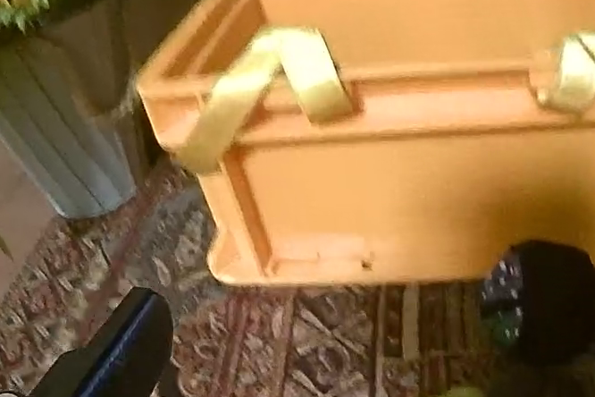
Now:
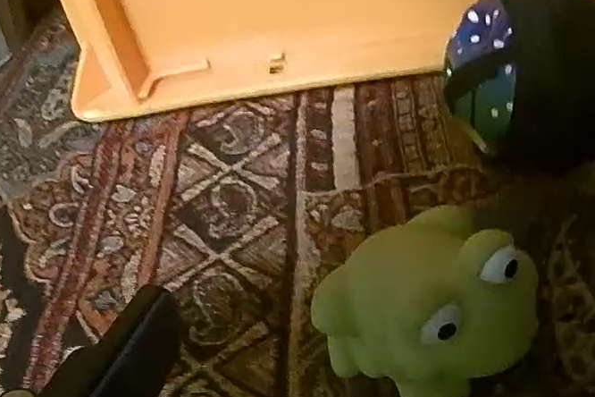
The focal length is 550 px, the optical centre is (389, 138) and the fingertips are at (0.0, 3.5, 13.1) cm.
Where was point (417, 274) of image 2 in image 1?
out of view
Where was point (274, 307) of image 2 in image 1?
out of view
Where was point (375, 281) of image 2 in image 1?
out of view
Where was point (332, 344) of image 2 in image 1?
out of view
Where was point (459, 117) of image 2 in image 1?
[487, 328]
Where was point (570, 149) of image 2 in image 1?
[555, 356]
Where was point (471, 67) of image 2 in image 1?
[495, 303]
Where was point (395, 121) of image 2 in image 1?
[446, 312]
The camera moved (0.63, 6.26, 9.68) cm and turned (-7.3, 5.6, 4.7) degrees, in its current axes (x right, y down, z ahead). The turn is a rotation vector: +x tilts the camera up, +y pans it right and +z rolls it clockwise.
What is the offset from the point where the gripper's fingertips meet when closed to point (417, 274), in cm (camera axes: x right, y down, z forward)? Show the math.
In image 1: out of view, so can't triangulate
Depth by eye ≈ 11.5 cm
Right of the camera = (x - centre x) * depth / focal length = (417 - 389) * 11.5 / 550 = 0.6 cm
Down from the camera = (y - centre y) * depth / focal length = (274 - 138) * 11.5 / 550 = 2.8 cm
Offset = (right, down, depth) - fingertips = (0.6, 2.8, 11.5) - (0.0, 3.5, 13.1) = (0.6, -0.7, -1.6) cm
If I closed now, would that point be between the fingertips? yes
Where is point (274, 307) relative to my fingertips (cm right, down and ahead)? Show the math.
In image 1: out of view, so can't triangulate
Depth by eye ≈ 15.6 cm
Right of the camera ≈ -3.4 cm
Down from the camera ≈ 5.0 cm
Offset = (right, down, depth) - fingertips = (-3.4, 5.0, 15.6) - (0.0, 3.5, 13.1) = (-3.4, 1.5, 2.5) cm
If I closed now, would that point be between the fingertips? no
